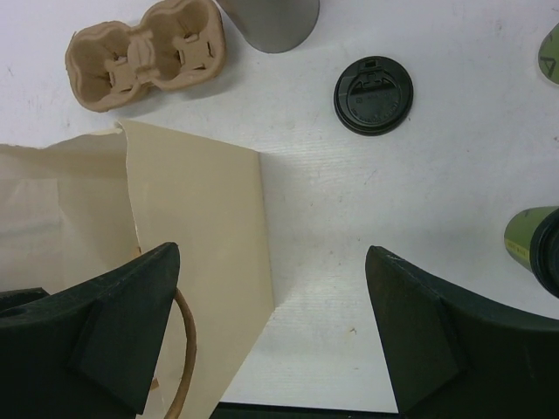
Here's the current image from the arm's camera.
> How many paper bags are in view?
One paper bag.
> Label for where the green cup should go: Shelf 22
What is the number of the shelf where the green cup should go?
The green cup should go on shelf 22.
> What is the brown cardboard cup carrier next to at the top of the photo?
The cup carrier is next to a grey cup.
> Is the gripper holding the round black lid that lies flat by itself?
No, the gripper is not holding that lid; it is lying on the white surface.
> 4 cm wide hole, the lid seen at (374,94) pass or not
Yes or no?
no
